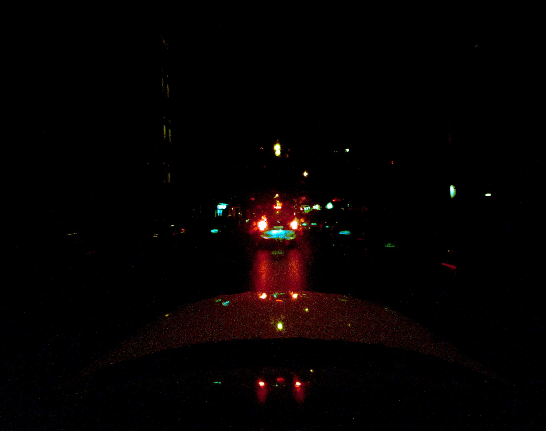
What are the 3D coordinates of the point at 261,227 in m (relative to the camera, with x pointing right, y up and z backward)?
(-0.75, -0.65, -10.08)

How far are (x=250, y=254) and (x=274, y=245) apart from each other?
2215 mm

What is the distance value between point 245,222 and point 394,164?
19.5 meters

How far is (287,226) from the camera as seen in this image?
392 inches

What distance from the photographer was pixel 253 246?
32.5 ft

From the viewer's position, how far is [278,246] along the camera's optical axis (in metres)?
9.77

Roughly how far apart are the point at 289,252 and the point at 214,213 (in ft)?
62.8

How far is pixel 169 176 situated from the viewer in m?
16.3

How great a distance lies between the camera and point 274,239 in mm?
9865

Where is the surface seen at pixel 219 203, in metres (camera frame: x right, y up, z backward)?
(-6.94, 1.31, -24.87)

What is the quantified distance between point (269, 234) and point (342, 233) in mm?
3588

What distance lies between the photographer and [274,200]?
33.0 ft

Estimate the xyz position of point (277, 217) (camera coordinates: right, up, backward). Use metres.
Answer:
(0.01, -0.16, -9.98)

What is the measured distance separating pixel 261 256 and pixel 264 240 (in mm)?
2365

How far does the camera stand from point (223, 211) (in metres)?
30.1

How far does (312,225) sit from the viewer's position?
13.9m

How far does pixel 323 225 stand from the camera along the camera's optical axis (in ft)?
36.3
